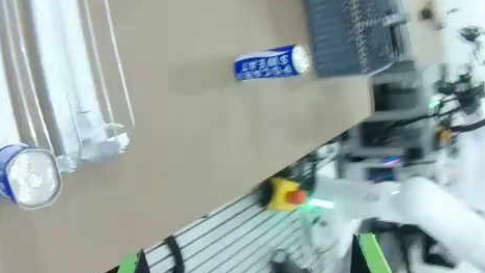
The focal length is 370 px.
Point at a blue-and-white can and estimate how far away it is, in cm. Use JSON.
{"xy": [288, 60], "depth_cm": 60.0}
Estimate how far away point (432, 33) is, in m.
2.750
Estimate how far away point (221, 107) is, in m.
0.649
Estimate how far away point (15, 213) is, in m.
0.382
